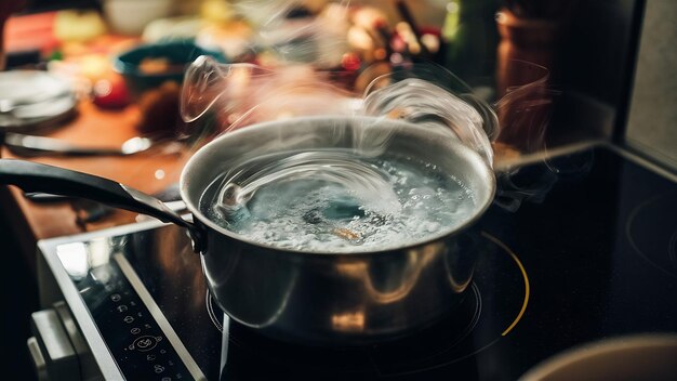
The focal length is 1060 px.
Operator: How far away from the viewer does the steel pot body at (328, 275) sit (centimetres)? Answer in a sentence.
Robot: In this image, the depth of the steel pot body at (328, 275) is roughly 62.9 cm.
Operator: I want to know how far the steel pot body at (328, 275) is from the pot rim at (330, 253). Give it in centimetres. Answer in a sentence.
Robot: The estimated distance from the pot rim at (330, 253) to the steel pot body at (328, 275) is 1.6 cm.
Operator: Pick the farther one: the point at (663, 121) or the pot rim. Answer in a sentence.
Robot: In terms of distance to the camera, between the point at (663, 121) and the pot rim the larger belongs to the point at (663, 121).
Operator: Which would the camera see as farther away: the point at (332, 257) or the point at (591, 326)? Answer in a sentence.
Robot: In this photo, of the point at (332, 257) and the point at (591, 326), the more distant one is the point at (591, 326).
